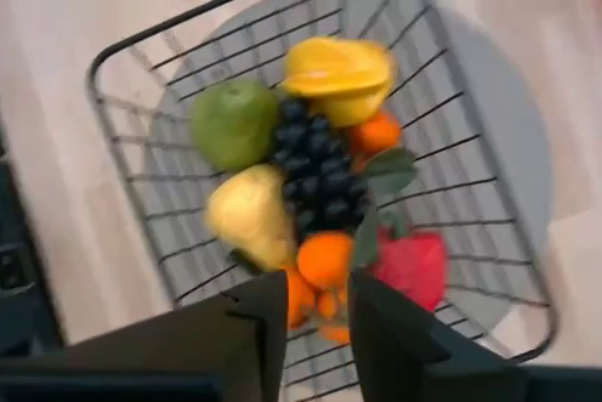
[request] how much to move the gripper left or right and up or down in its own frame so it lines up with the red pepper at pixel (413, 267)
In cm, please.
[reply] 9.2 cm to the right / 8.5 cm down.
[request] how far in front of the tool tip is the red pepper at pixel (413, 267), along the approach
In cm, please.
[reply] About 16.9 cm.
